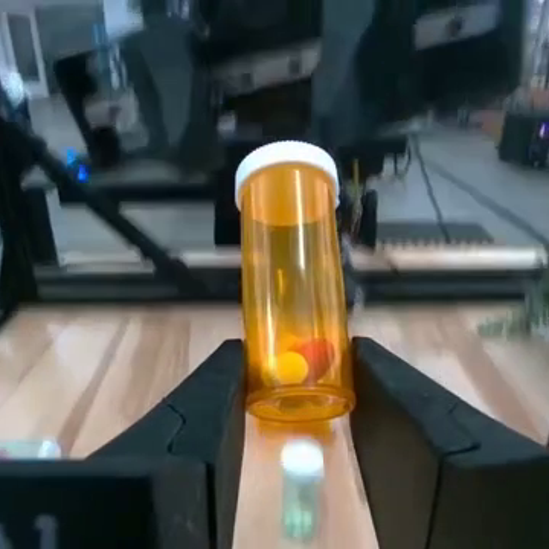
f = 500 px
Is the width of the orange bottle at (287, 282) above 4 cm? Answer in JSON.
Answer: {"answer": false}
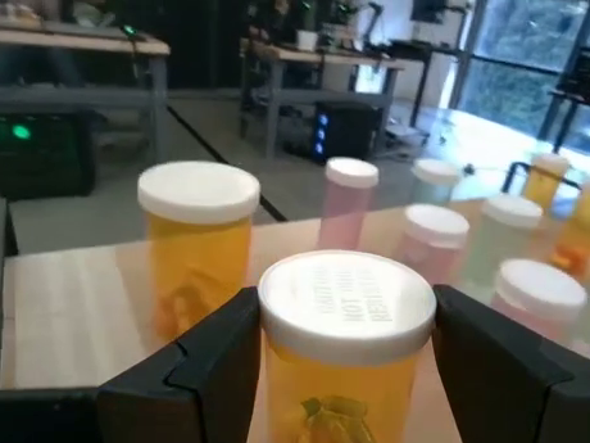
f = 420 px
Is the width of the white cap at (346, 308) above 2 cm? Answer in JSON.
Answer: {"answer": true}
